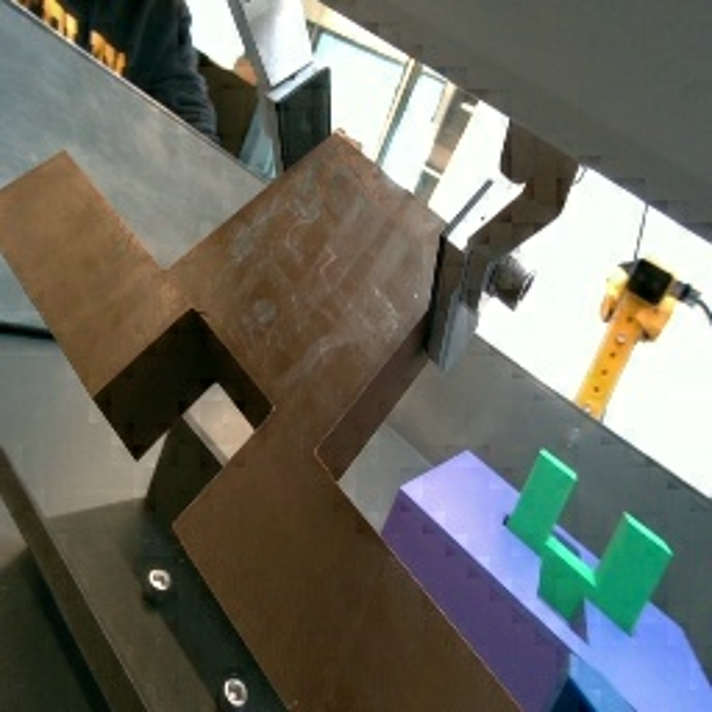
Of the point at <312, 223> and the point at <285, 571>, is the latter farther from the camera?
no
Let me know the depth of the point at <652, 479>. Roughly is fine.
approximately 498mm
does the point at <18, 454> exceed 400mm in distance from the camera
no
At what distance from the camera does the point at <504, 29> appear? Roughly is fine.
approximately 63mm
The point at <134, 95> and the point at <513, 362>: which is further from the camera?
the point at <513, 362>
